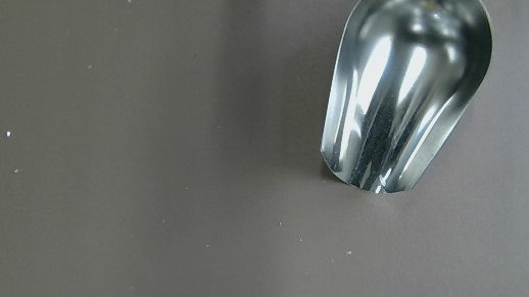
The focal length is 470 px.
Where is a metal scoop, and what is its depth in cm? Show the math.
Location: (407, 121)
Edge pixels: (342, 36), (486, 72)
Size in the image = √((486 - 342)² + (72 - 36)²) = 148 px
Physical size ≈ 9.7 cm
Distance from the camera = focal length × physical size / size in the image = 470 × 9.7 / 148 = 30.8 cm
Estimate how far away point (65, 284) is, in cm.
33.7
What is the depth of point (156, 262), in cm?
33.7
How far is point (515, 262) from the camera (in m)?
0.335
